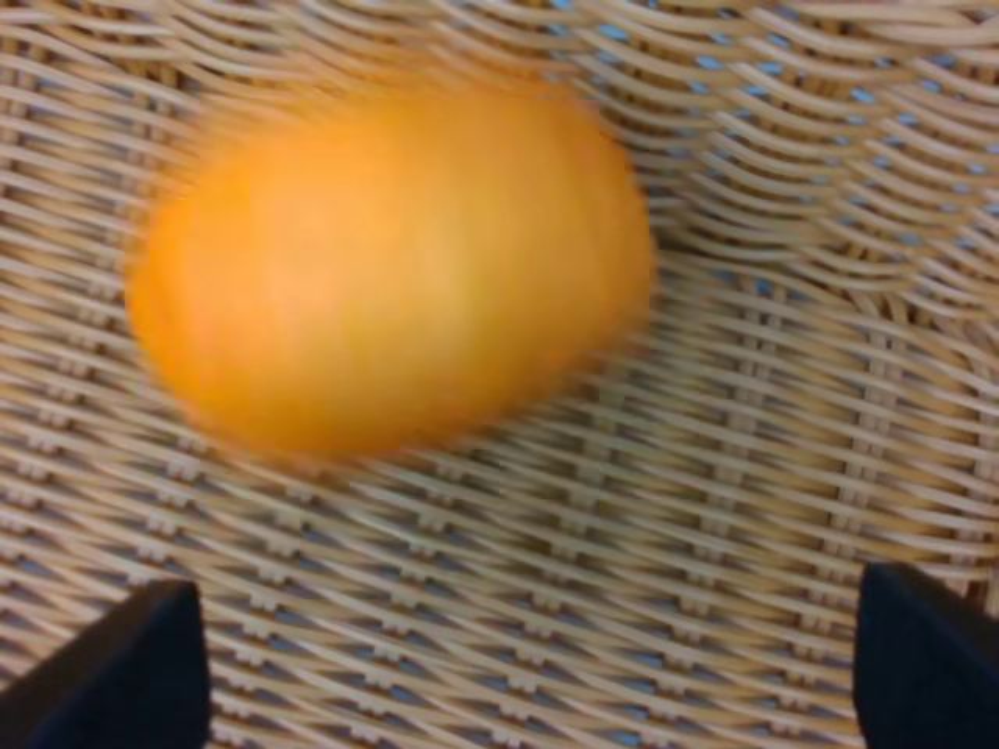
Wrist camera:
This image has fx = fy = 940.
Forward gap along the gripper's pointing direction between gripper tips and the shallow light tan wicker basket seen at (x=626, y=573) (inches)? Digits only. 2.1
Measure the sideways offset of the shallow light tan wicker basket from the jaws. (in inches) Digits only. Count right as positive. 0.8
